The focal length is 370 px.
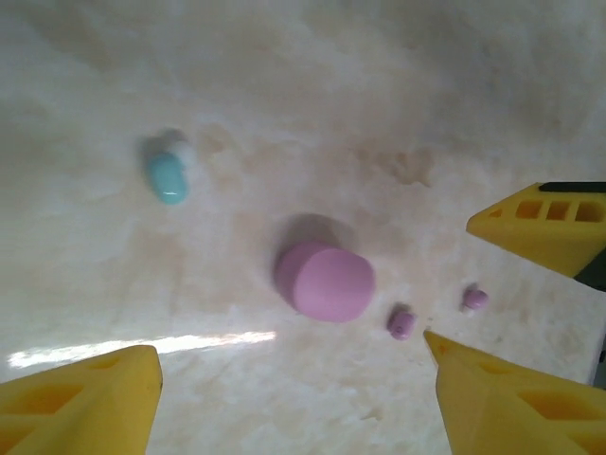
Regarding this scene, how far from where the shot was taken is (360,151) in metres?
0.23

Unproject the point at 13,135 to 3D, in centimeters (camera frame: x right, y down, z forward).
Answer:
(-10.0, -3.4, 13.0)

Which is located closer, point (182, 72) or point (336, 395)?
point (182, 72)

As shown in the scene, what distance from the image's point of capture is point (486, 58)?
279 mm

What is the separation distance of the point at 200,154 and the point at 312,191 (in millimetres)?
69

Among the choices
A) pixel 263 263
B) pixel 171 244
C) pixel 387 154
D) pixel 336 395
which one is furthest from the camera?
pixel 336 395

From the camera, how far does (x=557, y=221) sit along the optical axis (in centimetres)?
16.6

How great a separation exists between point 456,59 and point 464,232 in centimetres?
13.5

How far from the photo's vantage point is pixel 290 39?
7.23 inches

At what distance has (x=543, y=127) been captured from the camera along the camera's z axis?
355 mm

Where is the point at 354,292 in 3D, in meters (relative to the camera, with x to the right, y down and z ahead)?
(0.033, 0.035, 0.212)

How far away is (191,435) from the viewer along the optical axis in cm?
19.9

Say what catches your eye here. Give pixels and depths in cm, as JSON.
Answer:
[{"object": "case", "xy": [327, 282], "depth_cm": 20.0}, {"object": "light blue earbud", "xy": [168, 177], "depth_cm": 15.1}]

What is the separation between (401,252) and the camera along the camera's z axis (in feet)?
0.88

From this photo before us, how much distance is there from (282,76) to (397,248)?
0.14 metres

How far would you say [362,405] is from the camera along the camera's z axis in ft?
0.92

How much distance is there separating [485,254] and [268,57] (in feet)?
0.88

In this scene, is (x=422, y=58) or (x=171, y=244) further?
(x=422, y=58)
